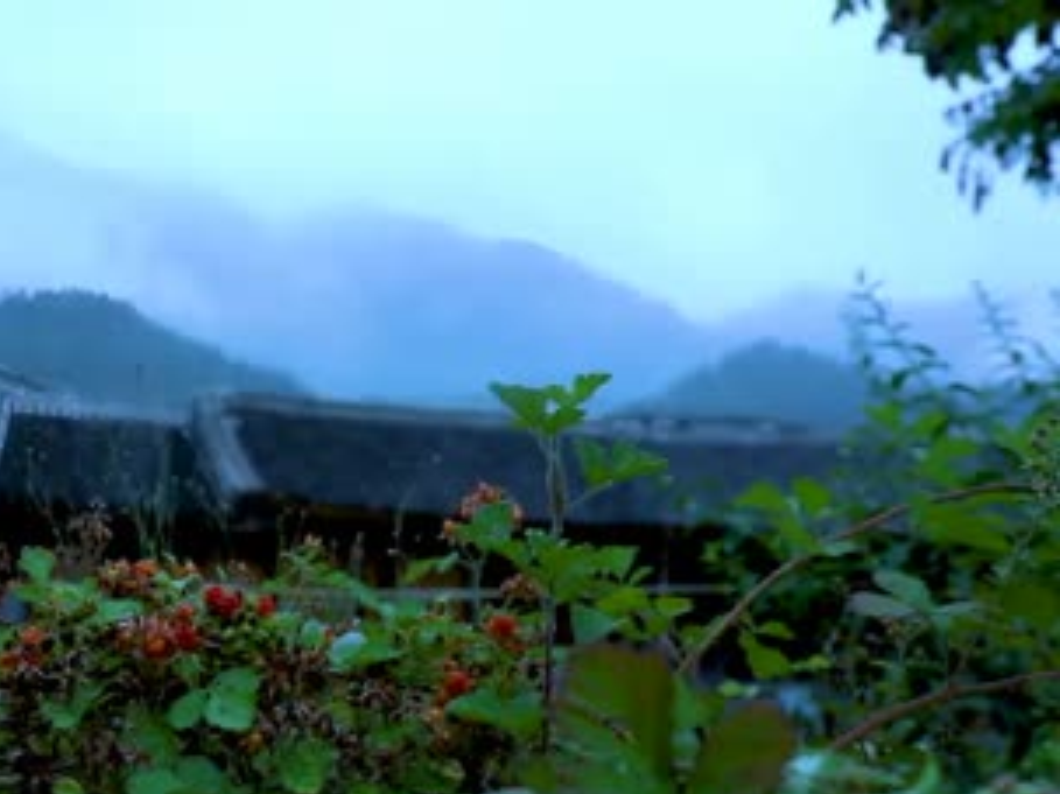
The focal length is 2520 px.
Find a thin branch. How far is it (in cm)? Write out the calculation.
Position in the image: (816, 554)
Opposite edges: (676, 669), (1023, 484)
Apparent span = √((1023 - 676)² + (669 - 484)²) = 393 px
True span ≈ 19.2 cm
Depth = focal length × true span / apparent span = 2520 × 19.2 / 393 = 123.1 cm
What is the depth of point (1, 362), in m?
1.747
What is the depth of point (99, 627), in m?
1.295
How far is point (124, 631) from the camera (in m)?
1.287
